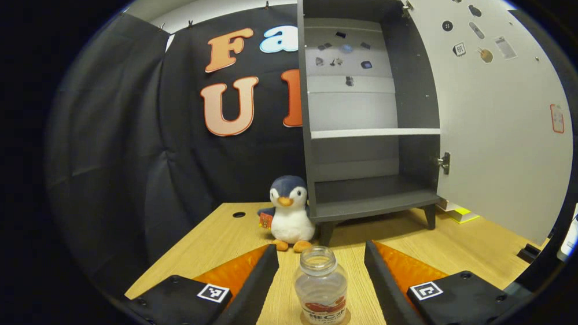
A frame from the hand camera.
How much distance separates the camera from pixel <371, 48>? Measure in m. About 0.589m.
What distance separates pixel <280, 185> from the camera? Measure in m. About 0.471m.
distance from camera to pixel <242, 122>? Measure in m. About 0.864m.
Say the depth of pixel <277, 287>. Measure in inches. About 13.1in.
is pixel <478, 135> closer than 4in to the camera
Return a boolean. False
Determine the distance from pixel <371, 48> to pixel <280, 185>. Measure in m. About 0.712m.
